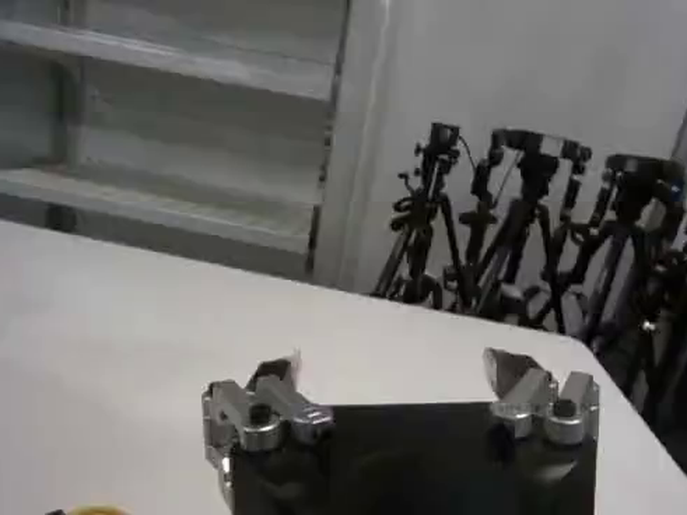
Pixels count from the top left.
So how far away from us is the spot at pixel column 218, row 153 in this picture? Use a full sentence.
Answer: The estimated depth of the spot at pixel column 218, row 153 from the camera is 150.3 centimetres.
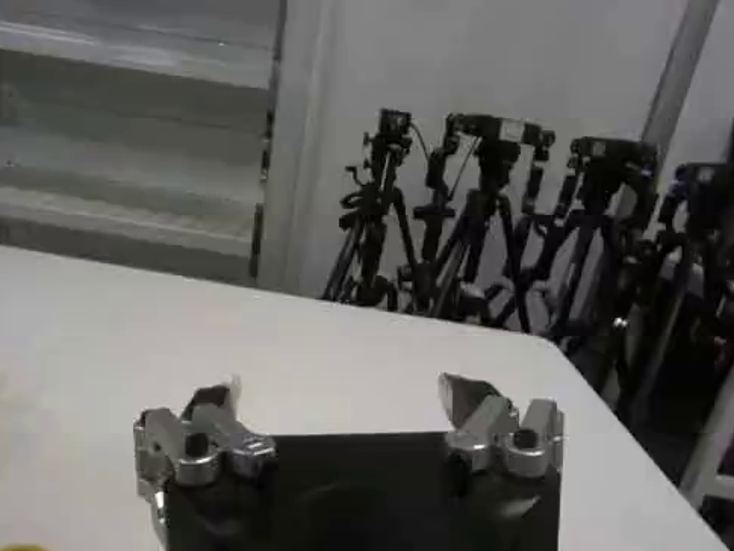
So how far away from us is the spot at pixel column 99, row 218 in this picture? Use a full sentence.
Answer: The estimated depth of the spot at pixel column 99, row 218 from the camera is 108.9 centimetres.
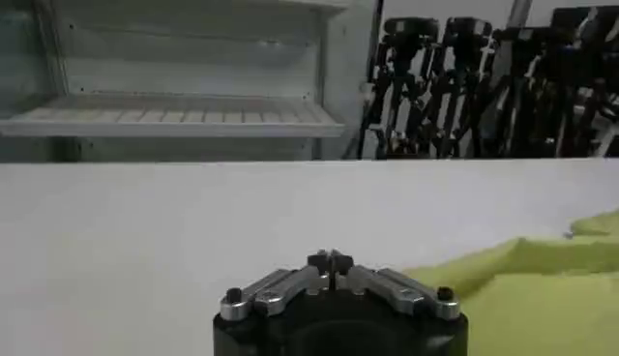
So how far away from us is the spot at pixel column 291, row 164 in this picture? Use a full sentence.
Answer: The estimated depth of the spot at pixel column 291, row 164 from the camera is 49.9 centimetres.
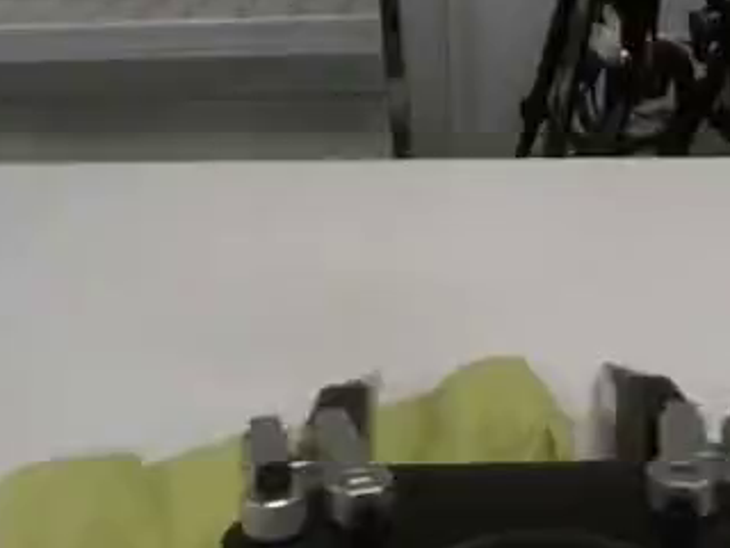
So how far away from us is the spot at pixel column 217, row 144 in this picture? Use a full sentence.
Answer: The estimated depth of the spot at pixel column 217, row 144 from the camera is 125.7 centimetres.
